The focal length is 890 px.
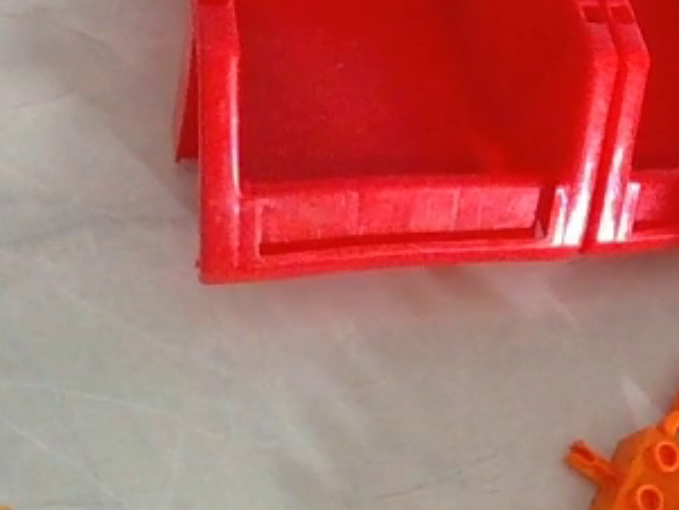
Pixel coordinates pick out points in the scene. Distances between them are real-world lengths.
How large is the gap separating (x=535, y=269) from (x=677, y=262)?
6.2cm

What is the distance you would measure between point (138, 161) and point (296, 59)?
6.7cm

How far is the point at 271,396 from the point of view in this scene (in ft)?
0.878

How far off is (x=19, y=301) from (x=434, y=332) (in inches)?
4.85

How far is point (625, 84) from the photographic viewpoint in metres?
0.253

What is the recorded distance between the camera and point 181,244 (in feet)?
0.921

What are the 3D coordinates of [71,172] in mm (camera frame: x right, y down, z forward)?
(-81, -25, 282)

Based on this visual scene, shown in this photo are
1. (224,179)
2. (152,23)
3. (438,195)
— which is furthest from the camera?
(152,23)

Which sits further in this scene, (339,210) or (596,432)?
(596,432)

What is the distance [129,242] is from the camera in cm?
27.8

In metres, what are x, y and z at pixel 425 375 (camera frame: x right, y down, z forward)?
(0.028, 0.038, 0.282)

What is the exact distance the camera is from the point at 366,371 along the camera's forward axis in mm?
277

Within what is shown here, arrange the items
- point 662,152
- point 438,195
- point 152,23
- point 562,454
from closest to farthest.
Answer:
point 438,195 → point 562,454 → point 152,23 → point 662,152

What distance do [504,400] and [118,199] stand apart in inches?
5.35

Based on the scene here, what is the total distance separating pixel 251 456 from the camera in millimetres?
259

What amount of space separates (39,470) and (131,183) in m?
0.089

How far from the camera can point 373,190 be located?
0.253 meters

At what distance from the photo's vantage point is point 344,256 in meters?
0.256

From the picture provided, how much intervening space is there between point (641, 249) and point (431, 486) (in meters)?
0.106

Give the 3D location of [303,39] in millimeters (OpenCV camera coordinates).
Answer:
(-12, -78, 321)

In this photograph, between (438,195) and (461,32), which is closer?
(438,195)

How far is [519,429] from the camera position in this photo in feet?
0.920

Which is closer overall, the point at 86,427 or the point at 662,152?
the point at 86,427
